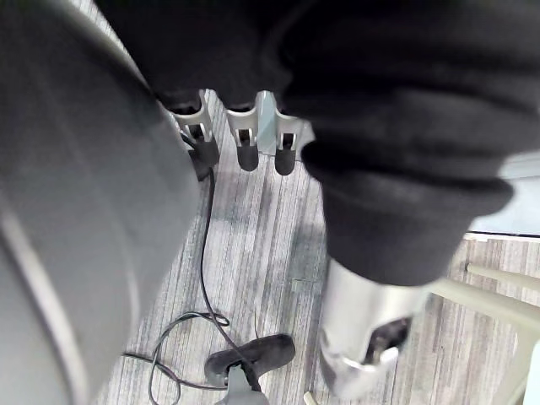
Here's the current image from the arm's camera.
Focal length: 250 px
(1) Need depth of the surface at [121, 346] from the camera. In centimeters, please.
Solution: 7.8
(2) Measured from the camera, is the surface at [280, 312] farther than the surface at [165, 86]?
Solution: yes
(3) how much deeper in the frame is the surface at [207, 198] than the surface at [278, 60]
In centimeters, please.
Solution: 46.9
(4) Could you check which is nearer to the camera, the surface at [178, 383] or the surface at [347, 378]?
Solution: surface at [347, 378]
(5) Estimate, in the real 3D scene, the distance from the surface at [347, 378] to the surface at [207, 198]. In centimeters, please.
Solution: 46.2
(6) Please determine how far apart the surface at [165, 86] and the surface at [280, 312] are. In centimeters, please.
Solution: 56.1
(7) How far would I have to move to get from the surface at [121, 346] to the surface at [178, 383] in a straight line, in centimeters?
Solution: 56.1
